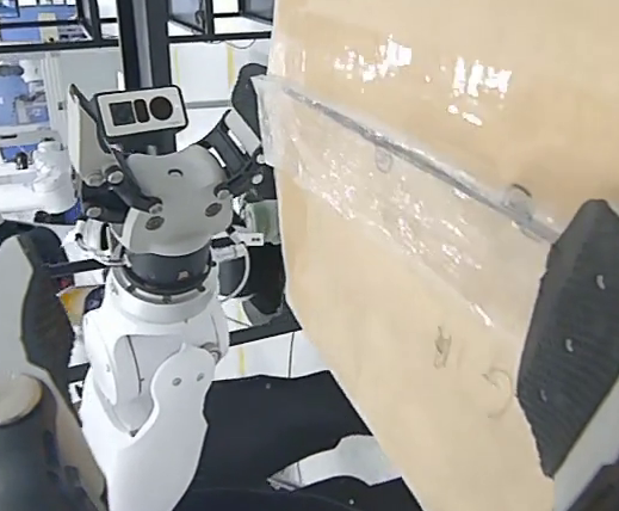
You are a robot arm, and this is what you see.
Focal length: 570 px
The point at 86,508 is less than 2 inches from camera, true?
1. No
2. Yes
1. No

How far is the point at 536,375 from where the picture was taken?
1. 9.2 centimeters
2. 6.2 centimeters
1. 9.2 centimeters

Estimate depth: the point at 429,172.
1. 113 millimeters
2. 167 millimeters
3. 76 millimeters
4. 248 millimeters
2. 167 millimeters

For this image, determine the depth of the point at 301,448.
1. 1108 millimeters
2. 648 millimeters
1. 1108 millimeters

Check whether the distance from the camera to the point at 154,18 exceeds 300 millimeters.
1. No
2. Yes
2. Yes

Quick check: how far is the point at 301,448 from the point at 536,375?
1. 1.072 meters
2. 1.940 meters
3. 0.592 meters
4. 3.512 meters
1. 1.072 meters

